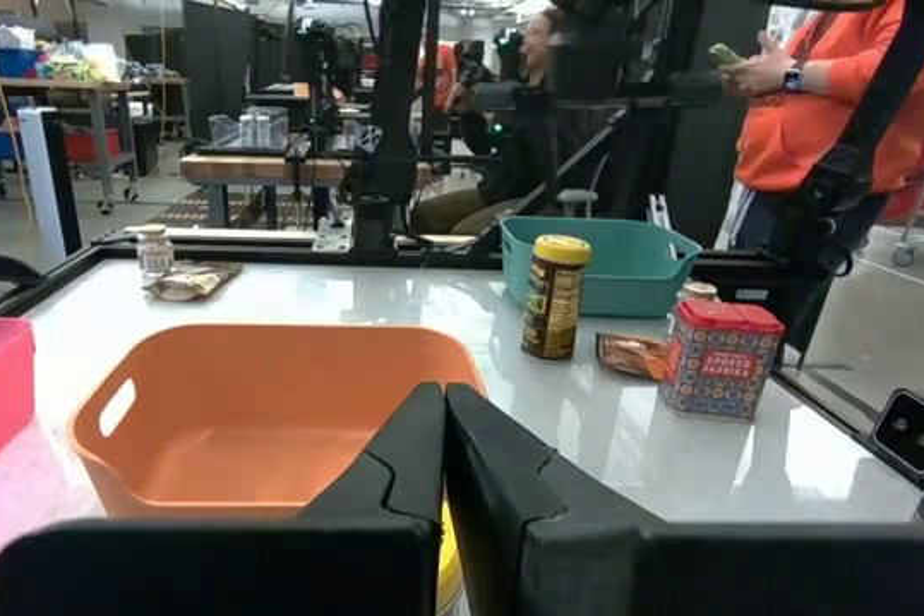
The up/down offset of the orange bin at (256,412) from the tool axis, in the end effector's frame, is 14 cm down.
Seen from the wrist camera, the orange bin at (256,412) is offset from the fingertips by 11 cm to the left.
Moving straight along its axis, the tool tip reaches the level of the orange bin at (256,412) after 24 cm.
